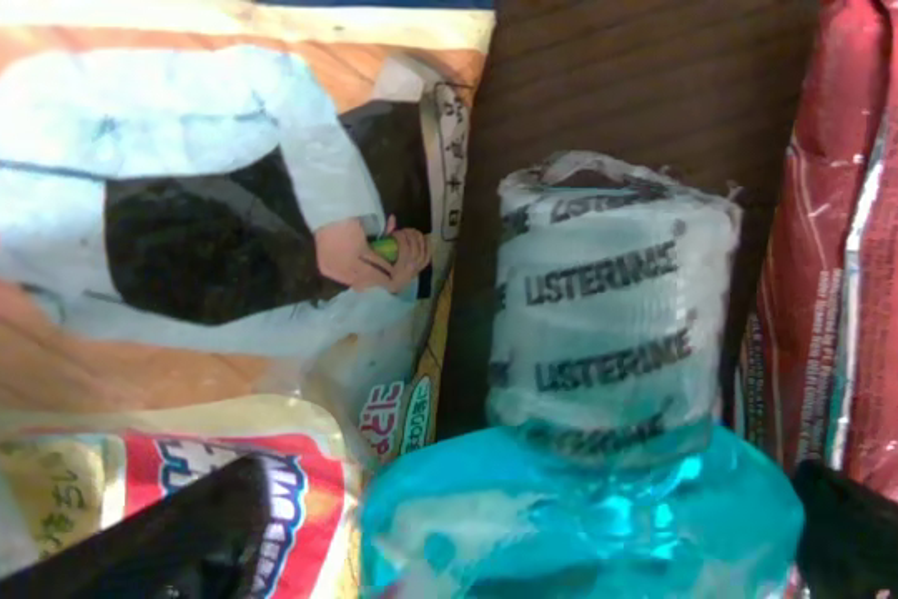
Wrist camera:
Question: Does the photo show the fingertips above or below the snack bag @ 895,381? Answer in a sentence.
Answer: The fingertips appear below the snack bag @ 895,381 in the photo.

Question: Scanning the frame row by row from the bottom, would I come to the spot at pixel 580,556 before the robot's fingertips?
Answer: Yep.

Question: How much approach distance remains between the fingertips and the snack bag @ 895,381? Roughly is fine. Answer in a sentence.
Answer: In the gripper's forward direction, the gap from the tips to the snack bag @ 895,381 measures 0.01 meters.

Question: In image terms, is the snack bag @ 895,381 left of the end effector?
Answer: nope

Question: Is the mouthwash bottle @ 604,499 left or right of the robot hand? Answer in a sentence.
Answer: Horizontally, the mouthwash bottle @ 604,499 is offset from the gripper to the right.

